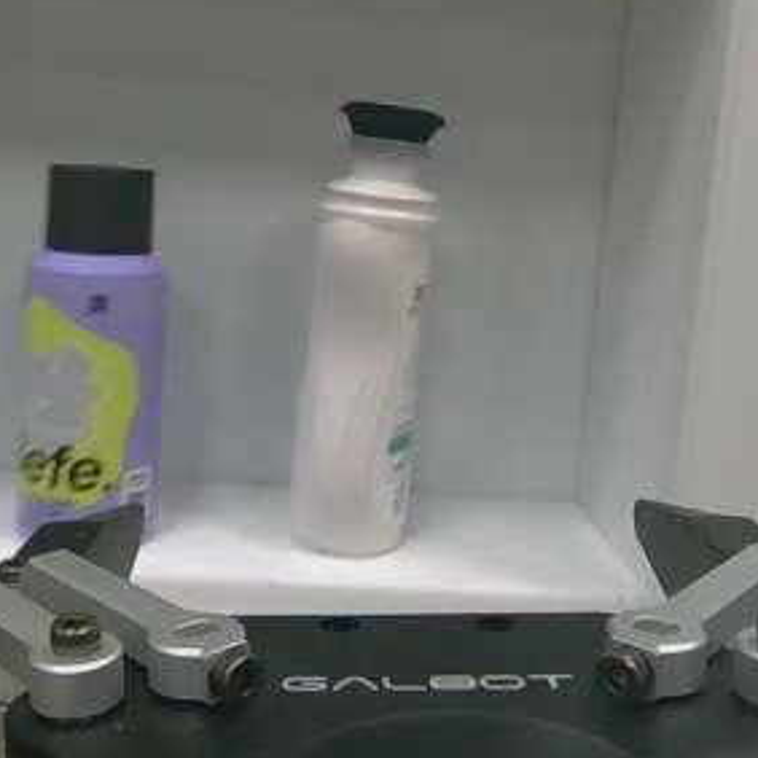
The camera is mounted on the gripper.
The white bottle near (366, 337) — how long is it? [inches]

Approx. 5.8in.

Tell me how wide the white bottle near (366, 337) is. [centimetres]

Approx. 3.8cm.

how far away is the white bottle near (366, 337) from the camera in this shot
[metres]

Approx. 0.339m.

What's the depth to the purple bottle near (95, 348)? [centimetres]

Approx. 32.7cm.

